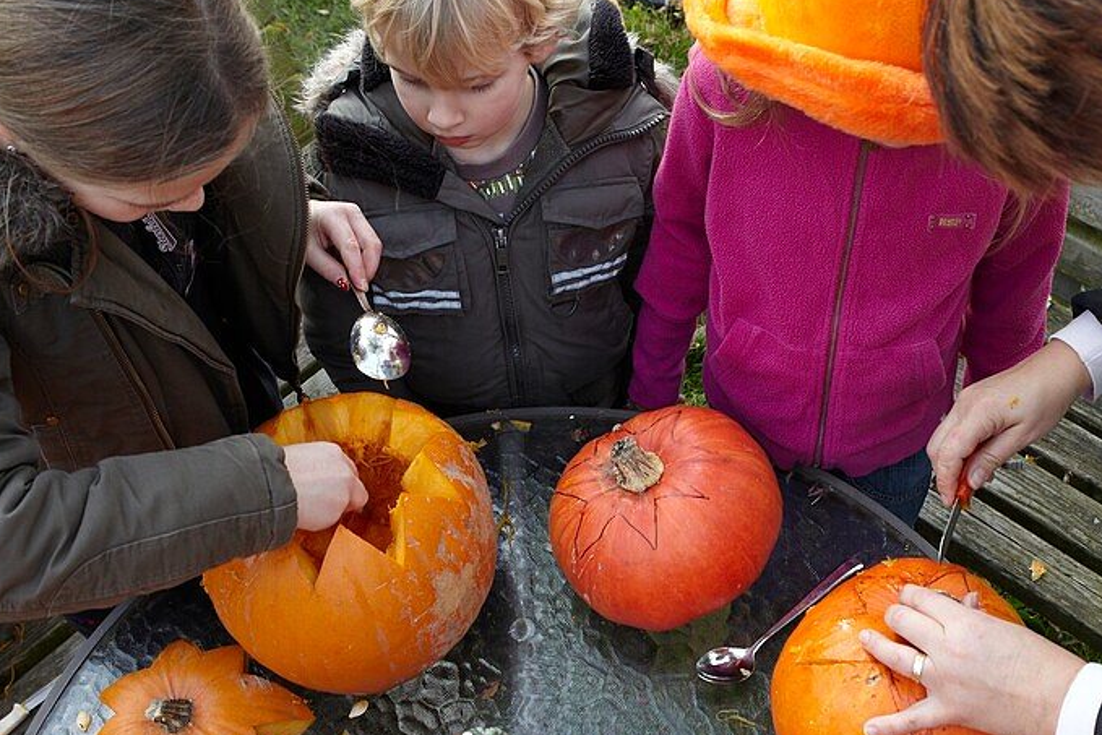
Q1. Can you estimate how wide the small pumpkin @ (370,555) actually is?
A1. 25.5cm

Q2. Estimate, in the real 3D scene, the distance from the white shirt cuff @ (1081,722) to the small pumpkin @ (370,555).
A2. 55.9cm

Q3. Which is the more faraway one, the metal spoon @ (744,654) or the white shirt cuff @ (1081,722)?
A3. The metal spoon

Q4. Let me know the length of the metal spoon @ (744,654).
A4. 17.5cm

